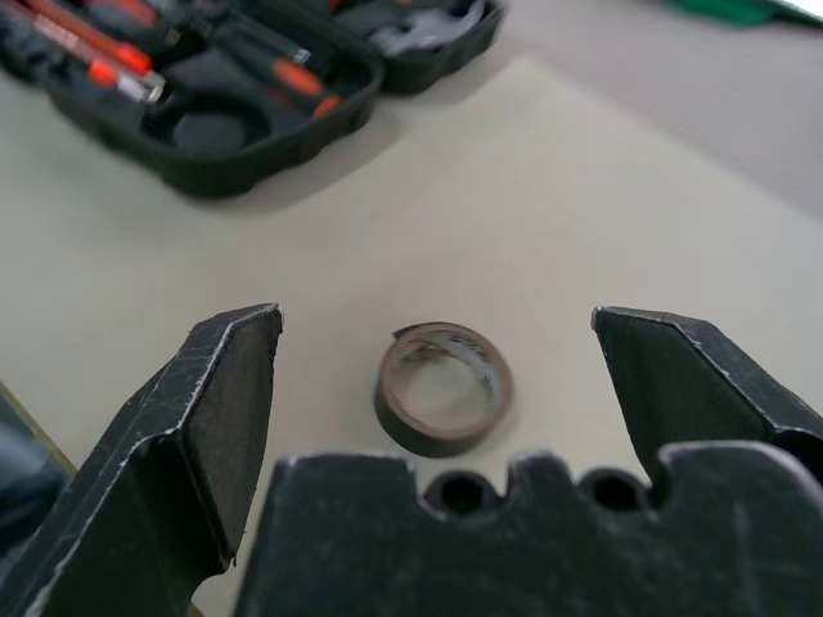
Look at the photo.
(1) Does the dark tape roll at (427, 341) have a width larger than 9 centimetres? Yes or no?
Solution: no
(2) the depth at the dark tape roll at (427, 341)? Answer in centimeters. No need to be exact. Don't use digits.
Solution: twenty centimetres
